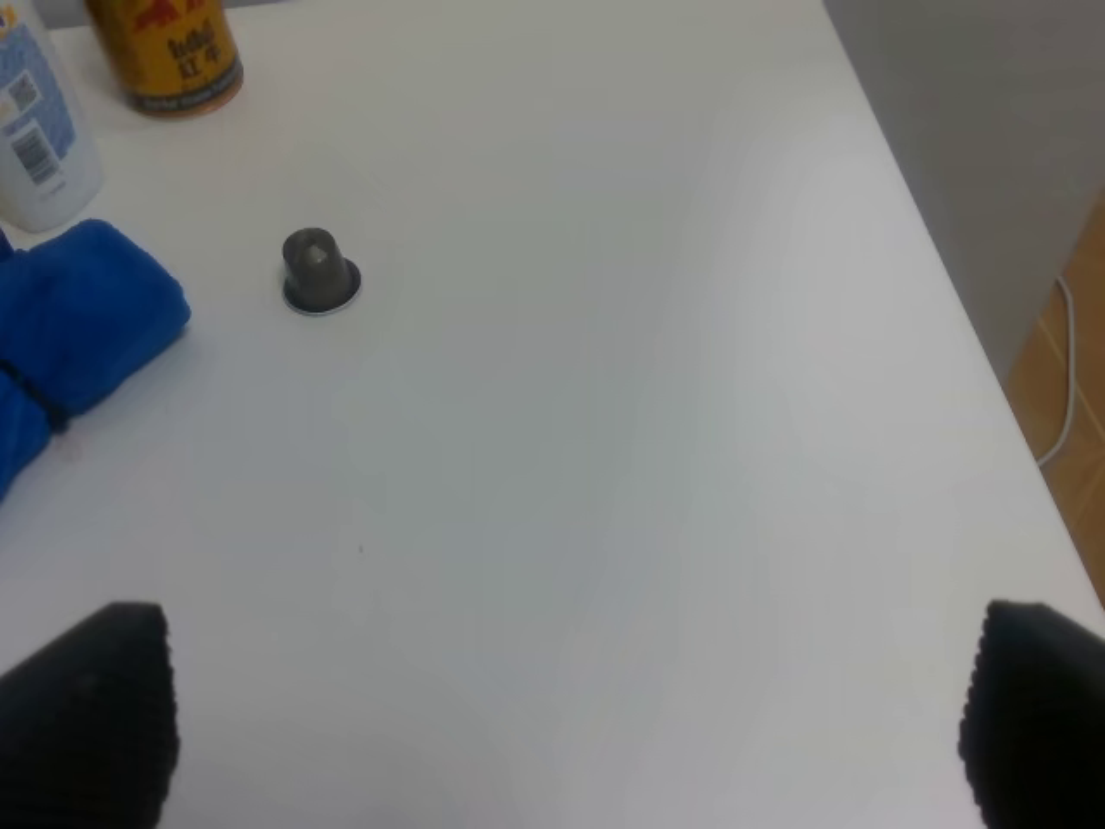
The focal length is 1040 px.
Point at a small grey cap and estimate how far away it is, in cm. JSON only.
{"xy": [323, 280], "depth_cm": 46.0}
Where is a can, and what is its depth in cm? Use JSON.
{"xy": [170, 50], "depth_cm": 52.2}
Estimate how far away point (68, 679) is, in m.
0.093
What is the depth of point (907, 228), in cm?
47.8
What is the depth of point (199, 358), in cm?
45.4
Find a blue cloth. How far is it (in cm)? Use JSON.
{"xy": [90, 310], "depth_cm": 41.9}
